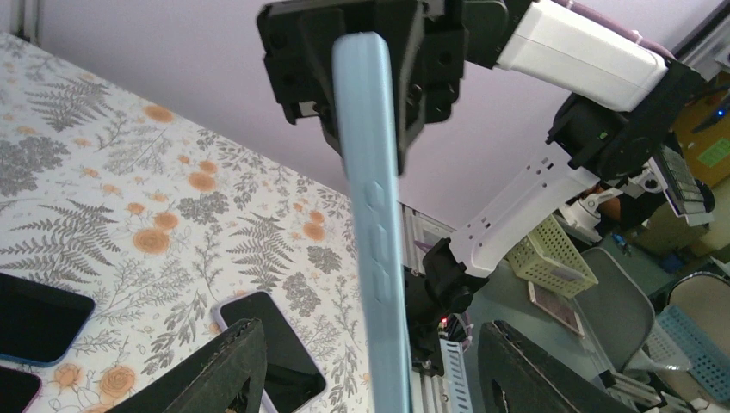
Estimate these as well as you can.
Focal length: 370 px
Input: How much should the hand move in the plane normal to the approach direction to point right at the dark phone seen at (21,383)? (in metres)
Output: Left 0.284 metres and down 0.186 metres
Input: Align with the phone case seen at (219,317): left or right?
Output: Left
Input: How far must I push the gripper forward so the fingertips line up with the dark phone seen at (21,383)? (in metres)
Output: 0.136 metres
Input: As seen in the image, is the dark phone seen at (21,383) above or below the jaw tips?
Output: Below
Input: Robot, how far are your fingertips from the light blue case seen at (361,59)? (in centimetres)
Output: 6.9 centimetres
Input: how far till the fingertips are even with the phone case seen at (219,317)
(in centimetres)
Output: 26.0 centimetres
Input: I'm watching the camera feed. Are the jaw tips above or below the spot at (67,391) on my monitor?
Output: Above
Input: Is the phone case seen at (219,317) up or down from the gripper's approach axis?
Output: Down
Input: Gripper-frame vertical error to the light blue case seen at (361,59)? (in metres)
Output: Up 0.066 metres
